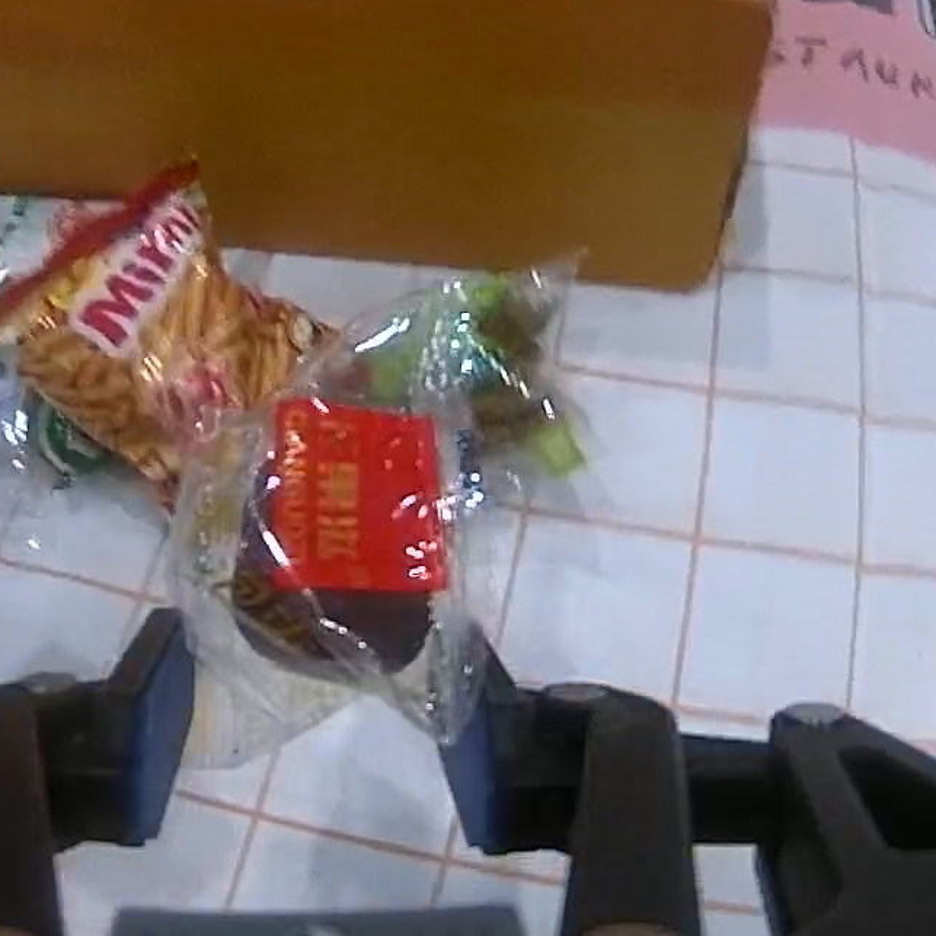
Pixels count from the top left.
> Which one would be too big for the other's tight-fitting case, the box near (473, 5) or the red label near (351, 504)?
the box
> Which would take fewer copies to span the length of a table: the red label near (351, 504) or the box near (473, 5)?
the box
